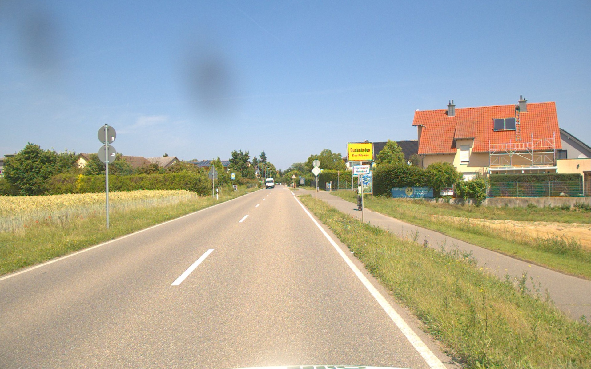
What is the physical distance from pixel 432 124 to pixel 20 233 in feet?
169

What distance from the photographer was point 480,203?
4327 centimetres

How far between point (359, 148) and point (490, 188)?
101 feet

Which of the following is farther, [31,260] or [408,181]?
[408,181]

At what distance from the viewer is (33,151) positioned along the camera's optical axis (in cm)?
6501

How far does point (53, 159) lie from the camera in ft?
215

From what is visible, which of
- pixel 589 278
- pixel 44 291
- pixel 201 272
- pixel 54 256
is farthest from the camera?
pixel 54 256

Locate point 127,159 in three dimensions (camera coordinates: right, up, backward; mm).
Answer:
(-26828, 3306, -77362)

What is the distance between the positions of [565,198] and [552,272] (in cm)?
3512

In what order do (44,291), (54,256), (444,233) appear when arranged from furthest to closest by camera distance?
(444,233) → (54,256) → (44,291)

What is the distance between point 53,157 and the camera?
6575 centimetres

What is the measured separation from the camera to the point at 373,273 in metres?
8.50

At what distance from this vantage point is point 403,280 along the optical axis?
7292mm

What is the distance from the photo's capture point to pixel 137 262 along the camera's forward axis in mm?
9861

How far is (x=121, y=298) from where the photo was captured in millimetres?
6796

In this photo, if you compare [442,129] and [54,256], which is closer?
[54,256]

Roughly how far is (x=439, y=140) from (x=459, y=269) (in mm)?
49811

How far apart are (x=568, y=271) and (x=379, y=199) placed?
3631cm

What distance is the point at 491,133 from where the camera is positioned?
5456 centimetres

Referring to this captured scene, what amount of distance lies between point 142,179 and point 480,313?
187 ft

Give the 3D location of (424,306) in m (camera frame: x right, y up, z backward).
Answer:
(1.52, -1.45, -6.08)

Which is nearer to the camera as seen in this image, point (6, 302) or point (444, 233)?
point (6, 302)

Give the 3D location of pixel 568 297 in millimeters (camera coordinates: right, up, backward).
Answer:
(4611, -1895, -8538)
